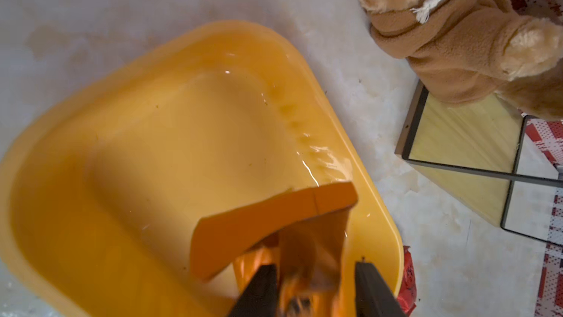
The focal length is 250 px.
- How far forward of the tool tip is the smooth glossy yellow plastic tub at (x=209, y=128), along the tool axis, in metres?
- 0.113 m or so.
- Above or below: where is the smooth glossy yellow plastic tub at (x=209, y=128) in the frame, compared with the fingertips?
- The smooth glossy yellow plastic tub at (x=209, y=128) appears above the fingertips in the frame.
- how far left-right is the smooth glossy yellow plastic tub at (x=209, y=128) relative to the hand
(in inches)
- Approximately 3.1 in to the left.
